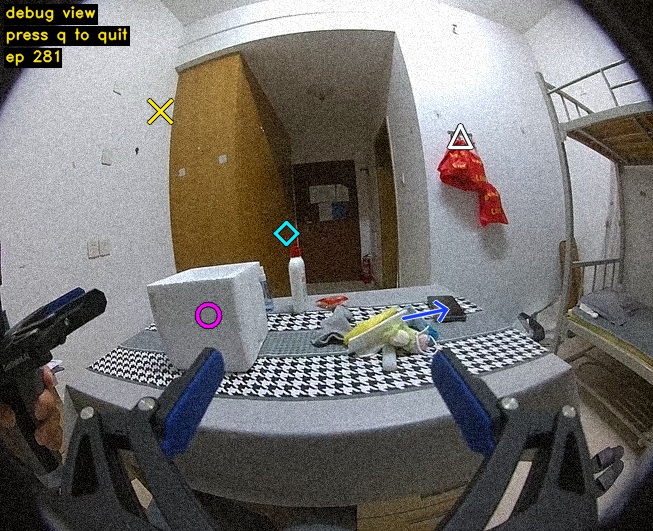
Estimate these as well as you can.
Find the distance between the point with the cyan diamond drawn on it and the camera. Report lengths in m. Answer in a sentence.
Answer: The depth of the point with the cyan diamond drawn on it is 3.36 metres.
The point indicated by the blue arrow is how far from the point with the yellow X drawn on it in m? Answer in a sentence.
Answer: Going straight from the point with the yellow X drawn on it to the point indicated by the blue arrow covers 2.21 metres.
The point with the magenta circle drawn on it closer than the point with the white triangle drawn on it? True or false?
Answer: True
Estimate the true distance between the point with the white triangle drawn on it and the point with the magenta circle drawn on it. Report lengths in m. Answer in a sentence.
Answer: The point with the magenta circle drawn on it lies at a distance from the point with the white triangle drawn on it of about 1.81 metres.
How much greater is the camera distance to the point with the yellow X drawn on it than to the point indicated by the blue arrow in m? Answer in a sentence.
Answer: The depth offset of the point with the yellow X drawn on it relative to the point indicated by the blue arrow is 0.73 metres.
